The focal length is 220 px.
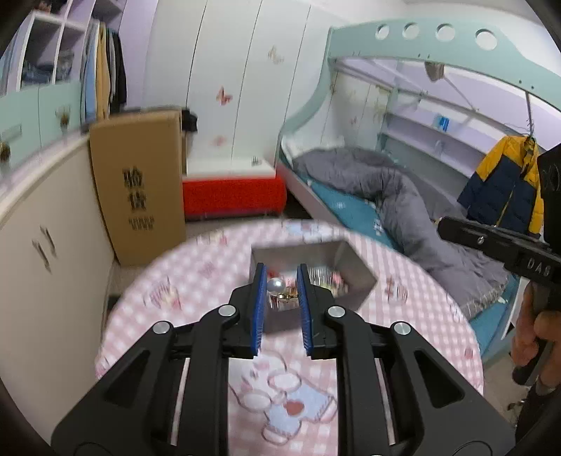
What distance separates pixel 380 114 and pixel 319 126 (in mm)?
755

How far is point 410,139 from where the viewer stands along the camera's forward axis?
1.713m

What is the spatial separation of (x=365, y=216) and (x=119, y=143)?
1259 millimetres

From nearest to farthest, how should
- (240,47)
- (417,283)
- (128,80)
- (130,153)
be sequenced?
(417,283), (130,153), (128,80), (240,47)

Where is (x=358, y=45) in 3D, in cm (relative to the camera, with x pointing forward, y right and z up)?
(106.0, 51.4, 115.6)

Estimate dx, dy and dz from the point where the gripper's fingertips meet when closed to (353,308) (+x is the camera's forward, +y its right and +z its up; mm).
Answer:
(122, 93, -84)

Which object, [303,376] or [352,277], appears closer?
[303,376]

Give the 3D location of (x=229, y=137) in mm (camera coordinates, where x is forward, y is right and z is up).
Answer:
(1557, -405, 606)

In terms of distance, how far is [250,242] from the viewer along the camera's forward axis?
0.366 metres

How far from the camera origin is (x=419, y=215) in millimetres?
835

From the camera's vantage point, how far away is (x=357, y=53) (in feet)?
3.563

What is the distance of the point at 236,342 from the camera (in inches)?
2.58

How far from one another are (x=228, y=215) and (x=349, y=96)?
1478 mm

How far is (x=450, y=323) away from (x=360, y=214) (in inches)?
35.61

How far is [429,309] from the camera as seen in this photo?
0.927ft

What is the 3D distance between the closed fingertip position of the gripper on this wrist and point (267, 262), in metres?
0.153

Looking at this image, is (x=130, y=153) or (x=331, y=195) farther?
(x=331, y=195)

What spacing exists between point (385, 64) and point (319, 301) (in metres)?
2.364

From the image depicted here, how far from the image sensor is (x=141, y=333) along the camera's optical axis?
0.187 meters

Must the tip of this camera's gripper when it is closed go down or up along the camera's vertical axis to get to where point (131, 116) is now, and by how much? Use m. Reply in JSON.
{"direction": "up", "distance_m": 0.477}

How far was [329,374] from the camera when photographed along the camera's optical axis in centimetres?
19.3

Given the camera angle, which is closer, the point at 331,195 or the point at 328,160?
the point at 331,195

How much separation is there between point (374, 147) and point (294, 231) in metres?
2.118

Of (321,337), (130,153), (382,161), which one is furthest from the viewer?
(382,161)

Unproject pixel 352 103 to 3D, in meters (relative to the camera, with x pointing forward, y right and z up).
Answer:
(1.738, 0.647, 1.044)

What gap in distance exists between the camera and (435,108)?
141.4cm

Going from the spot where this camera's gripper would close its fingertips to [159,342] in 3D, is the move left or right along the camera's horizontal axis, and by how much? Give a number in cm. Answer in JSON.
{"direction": "left", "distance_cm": 4.2}
